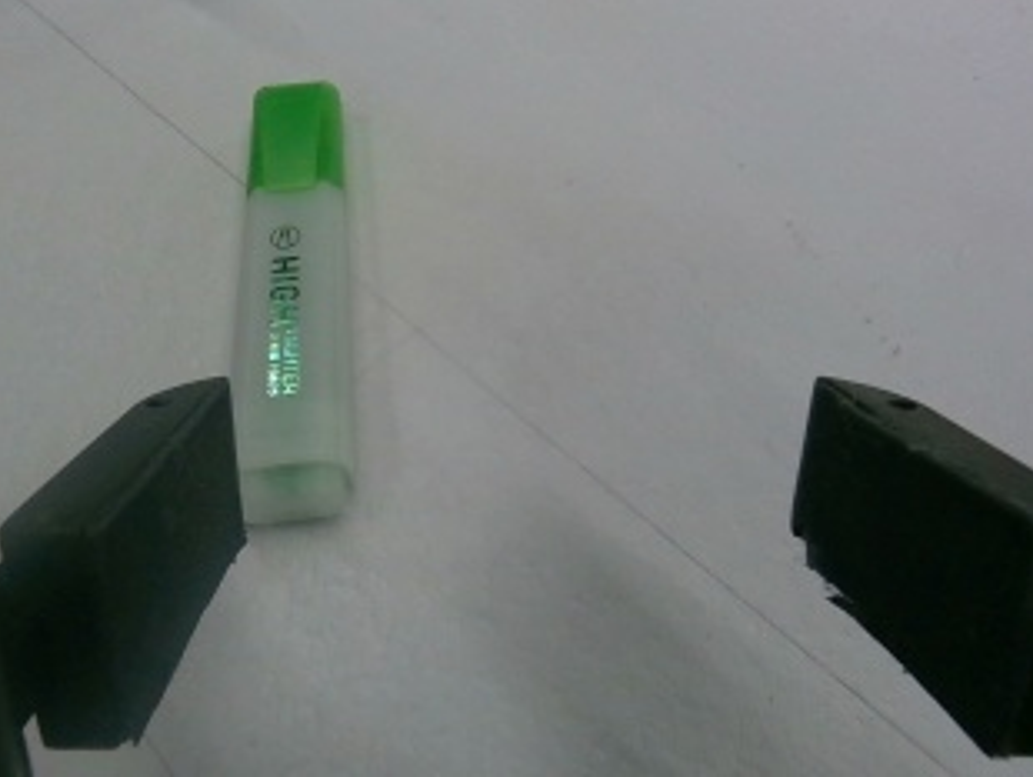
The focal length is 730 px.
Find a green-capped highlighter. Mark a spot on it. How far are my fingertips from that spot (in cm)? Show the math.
Where the fingertips would meet: at (509, 418), depth: about 11.2 cm
Green-capped highlighter: at (294, 305), depth: about 15.6 cm
Forward = object depth - fingertip depth = 15.6 - 11.2 = 4.4 cm
Right of the fingertips: about -4.3 cm
Down from the fingertips: about -2.2 cm
Straight-line distance = sqrt(forward^2 + right^2 + down^2) = sqrt(4.4^2 + (-4.3)^2 + (-2.2)^2) = 6.5 cm
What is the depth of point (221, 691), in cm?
13.1
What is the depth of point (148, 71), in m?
0.22
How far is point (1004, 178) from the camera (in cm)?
19.0
